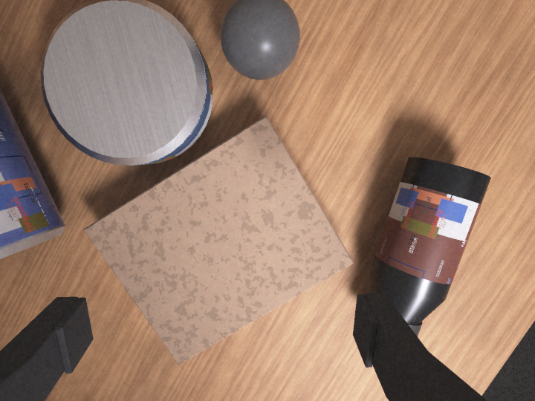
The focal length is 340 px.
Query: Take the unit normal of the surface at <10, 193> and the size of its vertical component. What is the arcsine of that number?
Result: 20°.
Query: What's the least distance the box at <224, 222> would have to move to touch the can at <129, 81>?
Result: 0.009 metres.
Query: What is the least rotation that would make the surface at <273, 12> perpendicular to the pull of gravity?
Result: 23°.
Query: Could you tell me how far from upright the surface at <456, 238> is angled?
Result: 73°.
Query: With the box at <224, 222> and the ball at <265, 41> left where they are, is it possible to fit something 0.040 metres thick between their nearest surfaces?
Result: No.
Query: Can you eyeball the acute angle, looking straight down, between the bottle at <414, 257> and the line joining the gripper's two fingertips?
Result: 74°.
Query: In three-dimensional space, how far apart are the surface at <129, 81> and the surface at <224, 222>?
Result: 0.088 metres.
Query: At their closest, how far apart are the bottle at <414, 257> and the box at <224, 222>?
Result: 0.012 metres.
